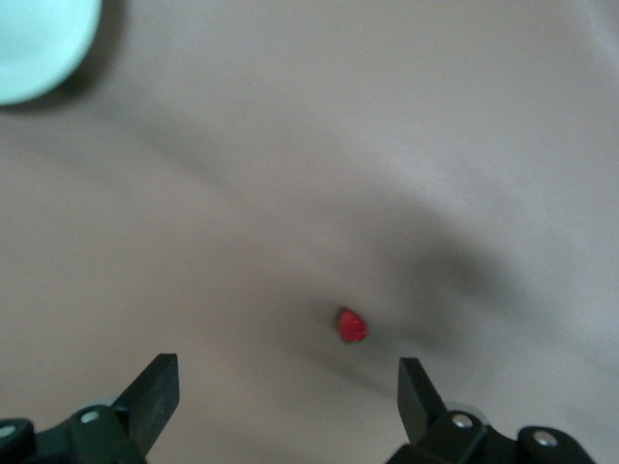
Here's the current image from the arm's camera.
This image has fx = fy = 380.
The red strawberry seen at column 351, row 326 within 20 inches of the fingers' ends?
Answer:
yes
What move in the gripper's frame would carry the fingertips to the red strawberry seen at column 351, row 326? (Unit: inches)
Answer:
right: 2.0 inches; down: 2.1 inches; forward: 8.9 inches
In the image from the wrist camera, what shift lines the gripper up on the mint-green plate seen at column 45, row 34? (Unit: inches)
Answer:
left: 7.8 inches; up: 8.2 inches
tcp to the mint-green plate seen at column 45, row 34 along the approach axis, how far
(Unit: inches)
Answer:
5.6 inches
